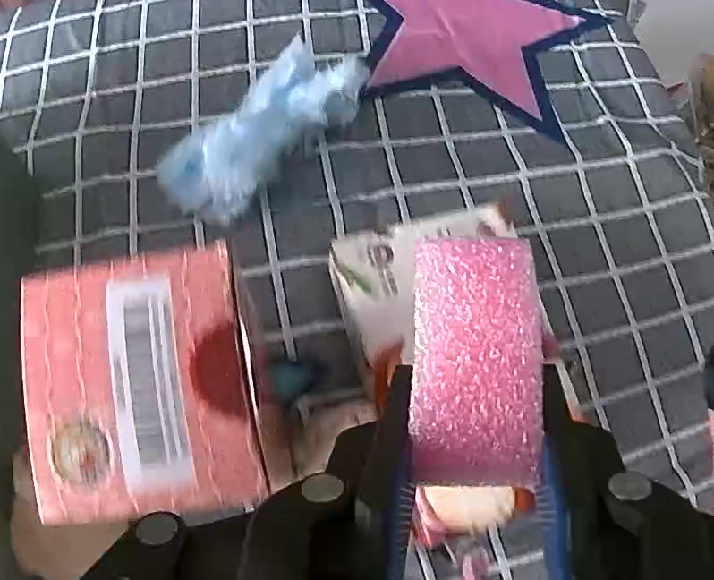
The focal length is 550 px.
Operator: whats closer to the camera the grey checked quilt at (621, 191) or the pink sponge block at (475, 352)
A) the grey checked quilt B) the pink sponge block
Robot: B) the pink sponge block
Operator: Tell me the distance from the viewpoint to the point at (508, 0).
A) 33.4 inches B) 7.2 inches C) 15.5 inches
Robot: C) 15.5 inches
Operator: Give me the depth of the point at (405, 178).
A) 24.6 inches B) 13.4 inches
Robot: B) 13.4 inches
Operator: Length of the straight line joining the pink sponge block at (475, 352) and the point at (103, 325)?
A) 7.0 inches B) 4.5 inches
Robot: B) 4.5 inches
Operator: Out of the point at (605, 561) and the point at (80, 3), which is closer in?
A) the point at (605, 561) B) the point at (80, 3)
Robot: A) the point at (605, 561)
